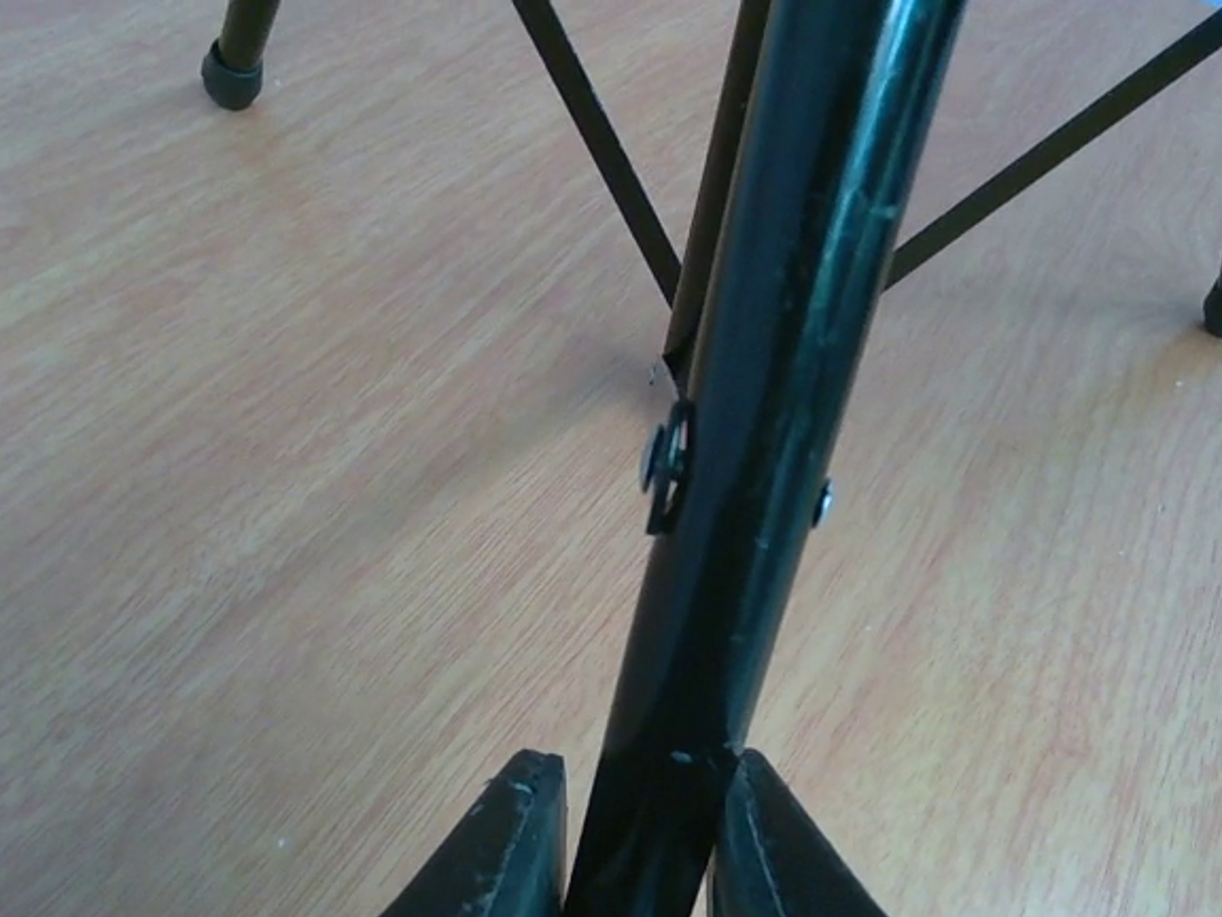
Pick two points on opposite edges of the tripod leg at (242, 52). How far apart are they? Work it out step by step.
True span ≈ 1.7 cm
Edges: (212, 46), (262, 57)
Span in the image = sqrt((262 - 212)^2 + (57 - 46)^2) = 51 px
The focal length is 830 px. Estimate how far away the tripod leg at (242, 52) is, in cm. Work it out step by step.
Depth = focal length * true span / span in the image = 830 * 1.7 / 51 = 27.7 cm
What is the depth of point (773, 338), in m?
0.064
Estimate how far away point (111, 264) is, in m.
0.248
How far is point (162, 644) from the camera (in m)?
0.189
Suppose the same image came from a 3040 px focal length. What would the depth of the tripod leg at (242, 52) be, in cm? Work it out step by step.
Depth = focal length * true span / span in the image = 3040 * 1.7 / 51 = 101.3 cm
